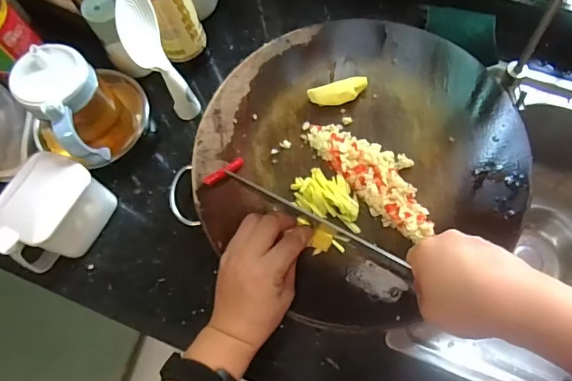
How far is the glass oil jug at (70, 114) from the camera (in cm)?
52.9
